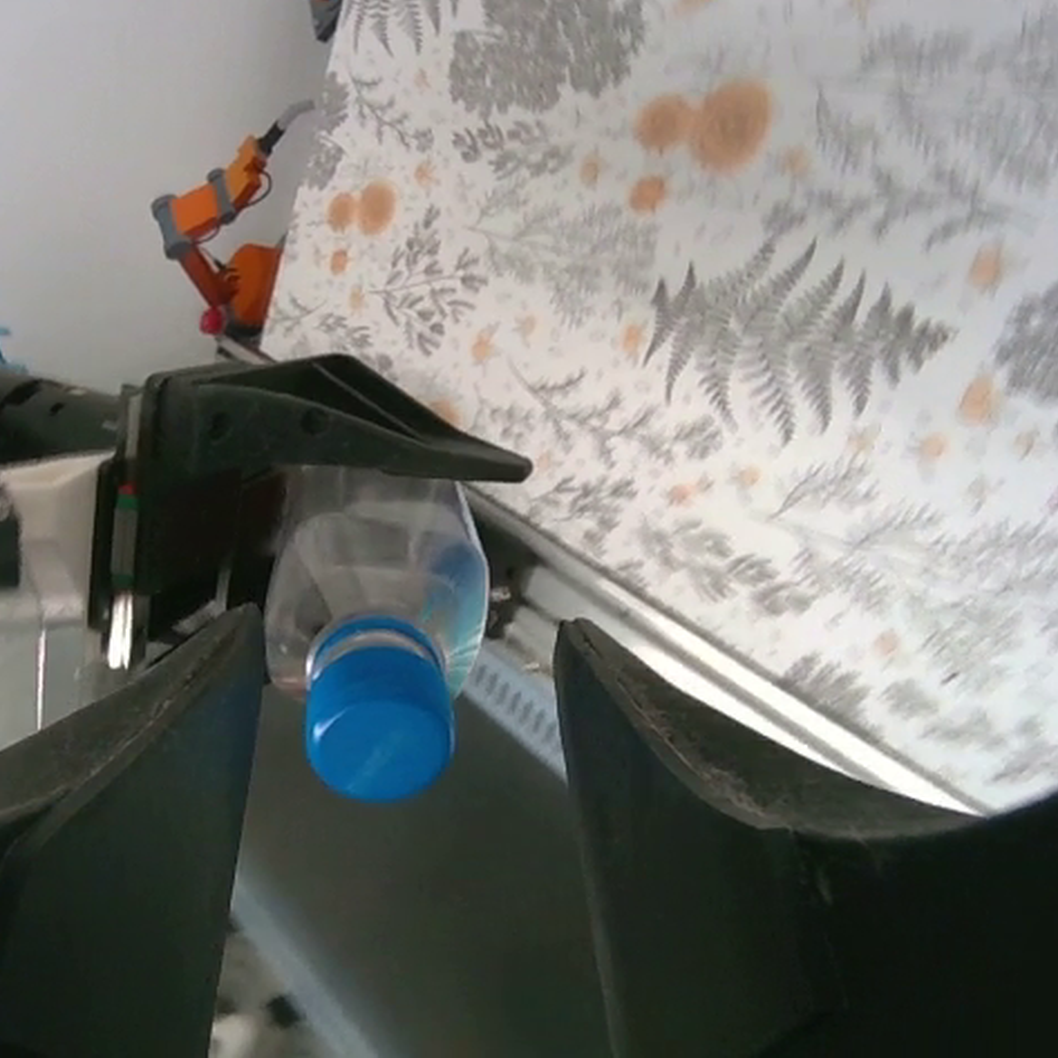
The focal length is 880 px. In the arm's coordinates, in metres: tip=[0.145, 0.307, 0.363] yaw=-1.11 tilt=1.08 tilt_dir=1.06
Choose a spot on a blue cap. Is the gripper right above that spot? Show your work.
Blue cap: at (376, 705)
Where the gripper would land: (990, 534)
Gap right in the image ≈ -0.019 m
Gap up in the image ≈ -0.018 m
Image right, in the arm's axes = (cos(yaw), sin(yaw)) = (cos(-1.11), sin(-1.11)) = (0.445, -0.896)
Image up, in the arm's axes = (-sin(yaw), cos(yaw)) = (0.896, 0.445)
Move = gap right · image right + gap up · image up = -0.019 · (0.445, -0.896) + (-0.018) · (0.896, 0.445) = (-0.025, 0.009) m
Goal = tip + move = (0.145, 0.307) + (-0.025, 0.009) = (0.120, 0.316) m
Distance to move = √((-0.025)² + 0.009²) = 0.027 m
Lined up (within 0.02 m)? 0.027 ≥ 0.02, so no
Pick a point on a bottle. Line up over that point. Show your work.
Bottle: at (376, 609)
Where the gripper would land: (990, 534)
Gap right in the image ≈ -0.043 m
Gap up in the image ≈ -0.004 m
Image right, in the arm's axes = (cos(yaw), sin(yaw)) = (cos(-1.11), sin(-1.11)) = (0.445, -0.896)
Image up, in the arm's axes = (-sin(yaw), cos(yaw)) = (0.896, 0.445)
Move = gap right · image right + gap up · image up = -0.043 · (0.445, -0.896) + (-0.004) · (0.896, 0.445) = (-0.023, 0.037) m
Goal = tip + move = (0.145, 0.307) + (-0.023, 0.037) = (0.122, 0.344) m
Distance to move = √((-0.023)² + 0.037²) = 0.044 m
Lined up already (within 0.02 m)? 0.044 ≥ 0.02, so no
